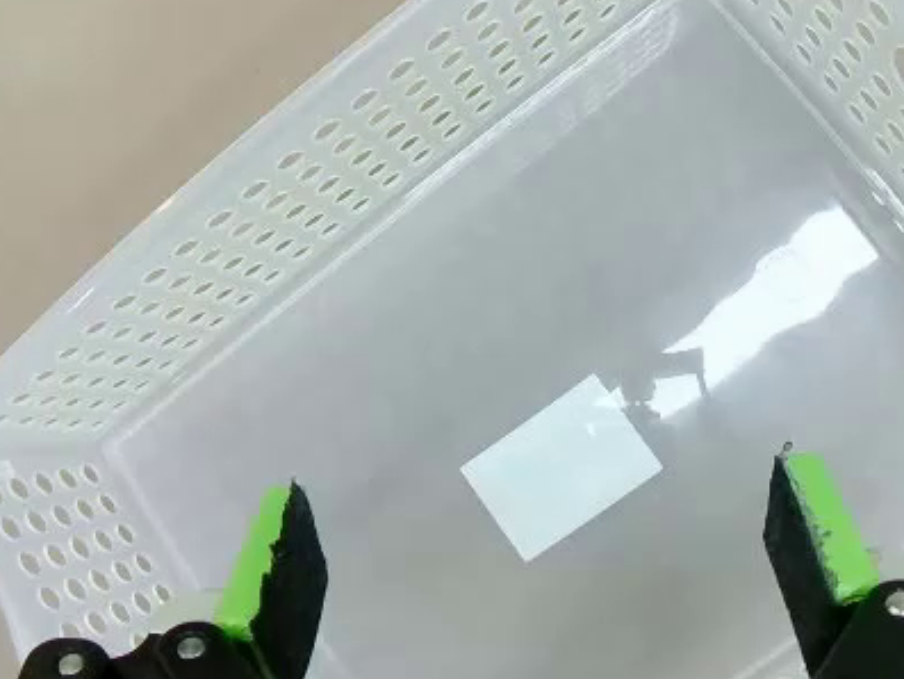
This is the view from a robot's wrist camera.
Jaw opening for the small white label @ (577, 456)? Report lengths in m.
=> A gripper closing on the small white label @ (577, 456) needs an opening of about 0.035 m.
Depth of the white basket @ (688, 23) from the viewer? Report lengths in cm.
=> The camera sees the white basket @ (688, 23) at a depth of 25.2 cm.
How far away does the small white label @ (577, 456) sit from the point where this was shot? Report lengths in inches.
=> Measured from the camera, the small white label @ (577, 456) is 9.4 in away.
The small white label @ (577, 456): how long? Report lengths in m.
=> Lengthwise, the small white label @ (577, 456) comes in at around 0.051 m.
